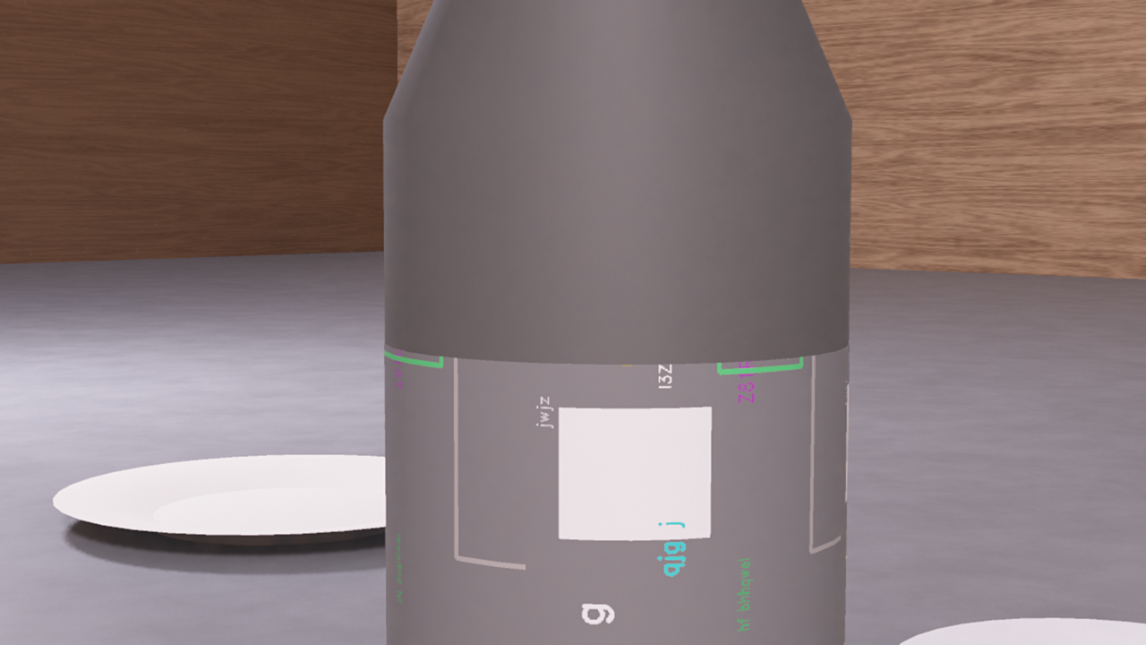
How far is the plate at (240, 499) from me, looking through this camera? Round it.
Close to 92 cm.

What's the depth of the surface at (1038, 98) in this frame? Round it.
It's about 349 cm away.

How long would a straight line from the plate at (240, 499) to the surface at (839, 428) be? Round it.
Best guess: 70 cm.

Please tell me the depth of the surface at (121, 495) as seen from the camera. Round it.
90 cm, roughly.

